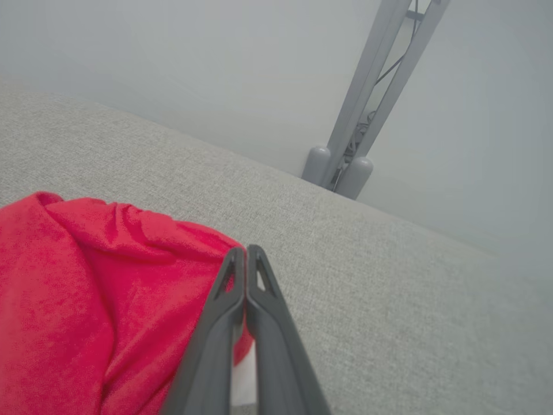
Estimate the true distance between the spot at pixel x=486, y=177 and the spot at pixel x=325, y=257.
Just about 36.8 centimeters.
What's the length of the vector from the spot at pixel x=133, y=97 to the spot at pixel x=334, y=243?
Looks like 52.4 centimeters.
Camera-to-spot at pixel x=334, y=243 range?
Roughly 23.7 centimeters.
I want to know how far the spot at pixel x=130, y=179 is from the camera.
The spot at pixel x=130, y=179 sits about 24.0 centimeters away.
If I'm looking through this camera, how far away is the spot at pixel x=133, y=97?
55.6 centimeters or so.
Checking: how far is the spot at pixel x=462, y=303 from my camera right now?
Depth: 22.1 centimeters.
Tell me the distance from the camera to the spot at pixel x=325, y=257.
Approximately 22.4 centimeters.
